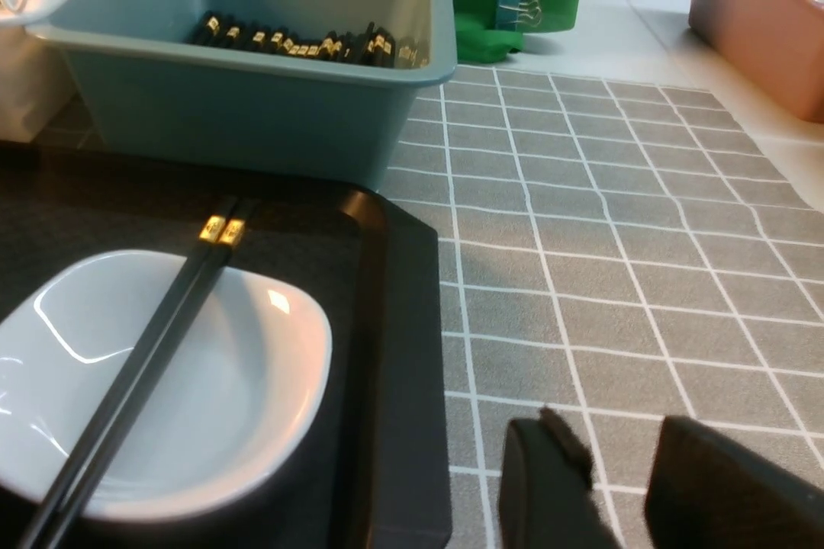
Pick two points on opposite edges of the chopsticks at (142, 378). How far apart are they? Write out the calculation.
Real span ≈ 1.4 cm
Endpoints: (122, 367), (155, 386)
Apparent span = √((155 − 122)² + (386 − 367)²) = 38 px
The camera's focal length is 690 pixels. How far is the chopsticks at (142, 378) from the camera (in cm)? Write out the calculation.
Distance from the camera = focal length × real span / apparent span = 690 × 1.4 / 38 = 25.4 cm
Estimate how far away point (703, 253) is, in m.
0.40
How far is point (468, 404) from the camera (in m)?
0.30
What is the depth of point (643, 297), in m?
0.36
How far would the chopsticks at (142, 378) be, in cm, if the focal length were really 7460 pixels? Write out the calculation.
Distance from the camera = focal length × real span / apparent span = 7460 × 1.4 / 38 = 274.8 cm
